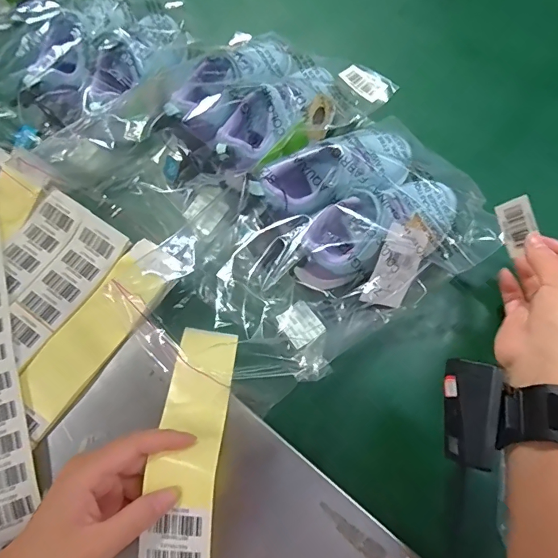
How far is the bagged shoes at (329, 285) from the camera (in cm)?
40.5
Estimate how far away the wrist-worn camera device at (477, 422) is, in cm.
29.4
